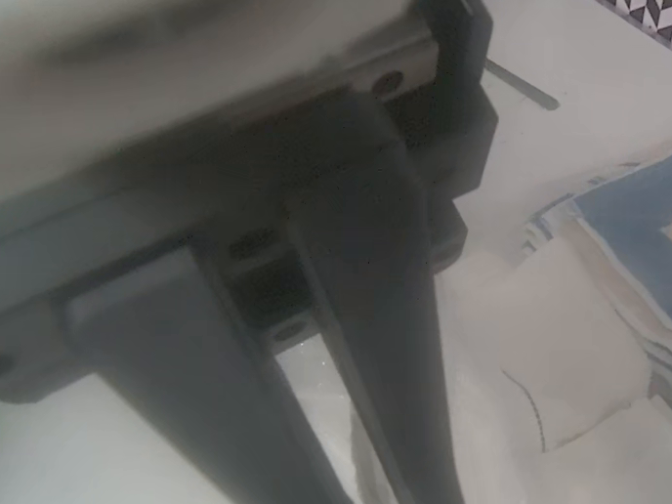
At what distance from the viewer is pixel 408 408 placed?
4.16 inches

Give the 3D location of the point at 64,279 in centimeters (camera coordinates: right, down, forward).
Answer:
(-3.3, 0.4, 8.8)

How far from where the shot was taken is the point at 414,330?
106 mm

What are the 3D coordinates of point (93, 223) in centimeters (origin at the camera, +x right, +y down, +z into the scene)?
(-3.0, -0.3, 9.1)

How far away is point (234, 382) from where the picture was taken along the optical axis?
0.319 feet

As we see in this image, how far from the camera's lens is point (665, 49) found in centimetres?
69.5

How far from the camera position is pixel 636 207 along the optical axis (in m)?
0.513

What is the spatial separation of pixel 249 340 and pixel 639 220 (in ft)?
1.574

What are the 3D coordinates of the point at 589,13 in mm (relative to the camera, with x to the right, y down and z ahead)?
(301, -257, 763)

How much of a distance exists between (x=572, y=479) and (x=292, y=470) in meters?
0.311

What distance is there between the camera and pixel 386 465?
0.108 metres

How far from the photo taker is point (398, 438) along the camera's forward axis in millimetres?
105

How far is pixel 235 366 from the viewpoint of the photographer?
9.7 cm

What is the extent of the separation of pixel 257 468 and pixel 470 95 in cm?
6.9

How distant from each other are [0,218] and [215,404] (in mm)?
35

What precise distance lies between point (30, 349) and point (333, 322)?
1.67 inches

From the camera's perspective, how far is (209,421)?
0.097m

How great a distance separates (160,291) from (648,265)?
17.88 inches
